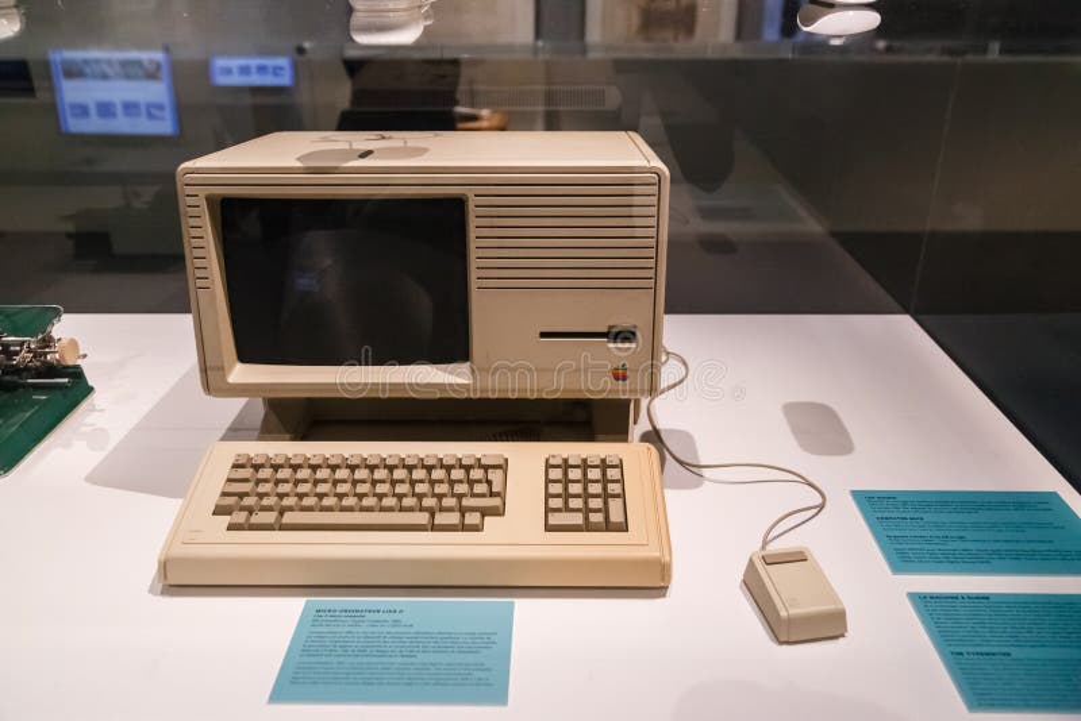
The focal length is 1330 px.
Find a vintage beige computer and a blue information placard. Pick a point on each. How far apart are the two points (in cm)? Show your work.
Vintage beige computer: pixel (427, 359), depth ≈ 137.4 cm
Blue information placard: pixel (397, 654), depth ≈ 117.1 cm
Offset across the image ≈ 26.1 cm
Depth offset = 137.4 − 117.1 = 20.3 cm
Distance = √(offset across the image² + depth offset²) = √(26.1² + 20.3²) = 33.1 cm
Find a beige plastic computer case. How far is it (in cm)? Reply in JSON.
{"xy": [518, 266], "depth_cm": 131.7}
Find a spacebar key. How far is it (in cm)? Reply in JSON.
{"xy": [354, 520], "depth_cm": 125.4}
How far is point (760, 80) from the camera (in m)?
1.786
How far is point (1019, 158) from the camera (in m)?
1.613
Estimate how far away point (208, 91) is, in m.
1.790
